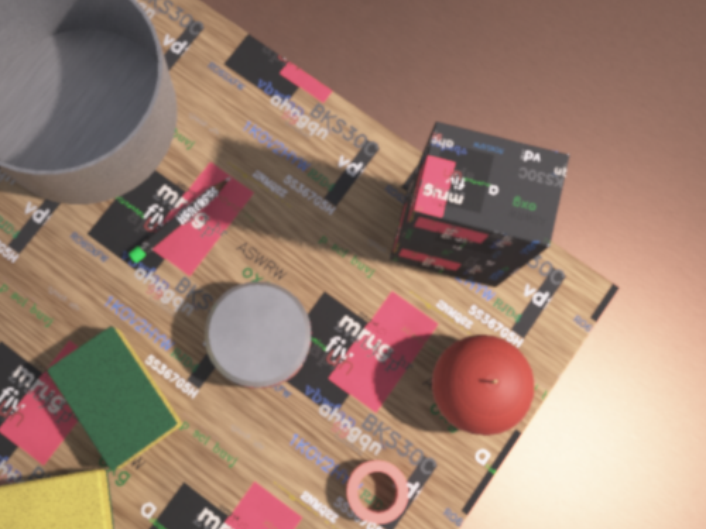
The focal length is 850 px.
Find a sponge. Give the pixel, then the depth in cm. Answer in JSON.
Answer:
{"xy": [47, 519], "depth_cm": 63.9}

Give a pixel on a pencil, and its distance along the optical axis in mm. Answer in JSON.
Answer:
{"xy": [177, 222], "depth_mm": 709}

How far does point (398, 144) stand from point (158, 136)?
0.680 ft

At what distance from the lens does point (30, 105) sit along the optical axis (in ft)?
2.388

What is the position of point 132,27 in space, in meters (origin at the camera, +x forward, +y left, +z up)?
(0.714, 0.189, 0.203)

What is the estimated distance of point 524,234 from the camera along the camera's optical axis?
0.563m

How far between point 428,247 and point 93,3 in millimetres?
347

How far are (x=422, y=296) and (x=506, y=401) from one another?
0.406ft

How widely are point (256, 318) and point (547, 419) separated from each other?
1.030 meters

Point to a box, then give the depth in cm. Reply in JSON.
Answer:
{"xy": [479, 205], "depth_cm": 56.5}

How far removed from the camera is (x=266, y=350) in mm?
667

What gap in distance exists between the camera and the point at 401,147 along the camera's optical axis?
743 mm

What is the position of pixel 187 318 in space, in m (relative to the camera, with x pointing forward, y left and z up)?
(0.703, 0.139, -0.045)

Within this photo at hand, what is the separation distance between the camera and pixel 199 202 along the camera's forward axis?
0.714m

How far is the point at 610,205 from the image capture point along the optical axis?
1662mm

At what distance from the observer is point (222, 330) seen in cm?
66.8

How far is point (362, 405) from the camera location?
0.698m
